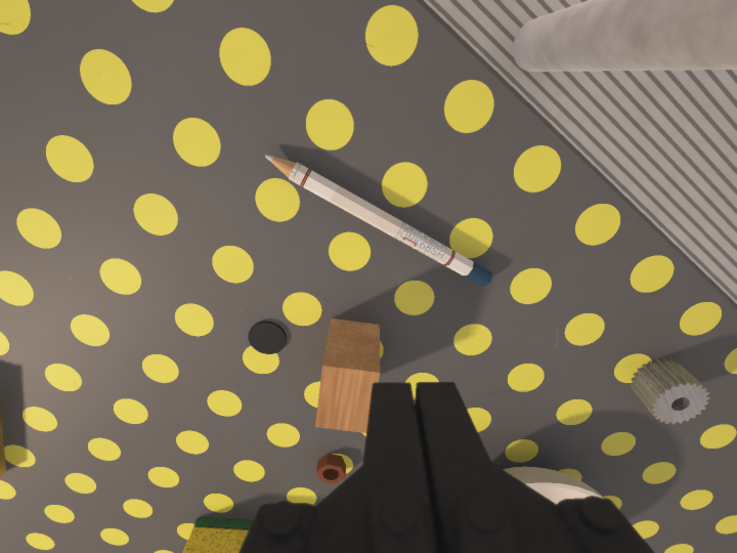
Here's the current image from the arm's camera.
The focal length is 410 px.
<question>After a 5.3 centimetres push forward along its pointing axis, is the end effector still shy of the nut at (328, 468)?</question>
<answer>yes</answer>
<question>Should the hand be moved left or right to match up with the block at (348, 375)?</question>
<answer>Left!</answer>
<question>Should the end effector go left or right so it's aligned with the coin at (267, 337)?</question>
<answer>It's left for the coin at (267, 337).</answer>
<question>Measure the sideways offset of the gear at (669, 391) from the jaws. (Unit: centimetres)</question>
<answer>It comes to 14.4 centimetres to the right.</answer>
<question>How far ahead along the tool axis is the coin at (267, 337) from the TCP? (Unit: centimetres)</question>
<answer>12.1 centimetres ahead.</answer>
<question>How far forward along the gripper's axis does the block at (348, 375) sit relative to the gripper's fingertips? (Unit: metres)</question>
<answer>Looks like 0.082 metres.</answer>
